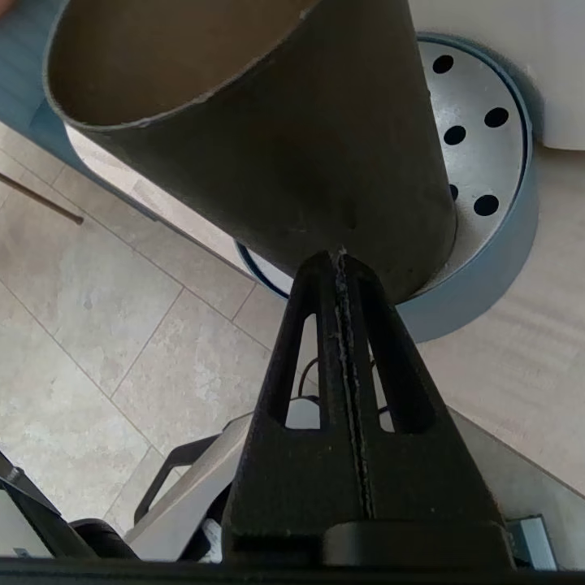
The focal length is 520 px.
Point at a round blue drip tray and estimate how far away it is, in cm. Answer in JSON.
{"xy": [496, 236], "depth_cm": 16.7}
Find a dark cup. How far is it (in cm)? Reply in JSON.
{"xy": [258, 130], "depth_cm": 9.3}
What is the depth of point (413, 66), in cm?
10.9
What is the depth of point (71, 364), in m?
1.43
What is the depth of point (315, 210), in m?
0.12
